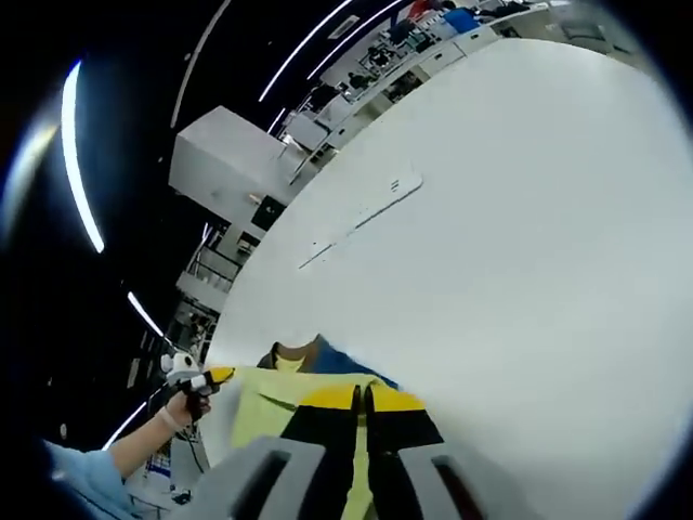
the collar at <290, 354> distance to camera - 27.8 cm
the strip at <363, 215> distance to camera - 32.7 cm
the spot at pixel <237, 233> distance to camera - 318.5 cm
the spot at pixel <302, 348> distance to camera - 26.6 cm
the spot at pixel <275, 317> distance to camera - 41.5 cm
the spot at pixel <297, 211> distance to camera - 79.6 cm
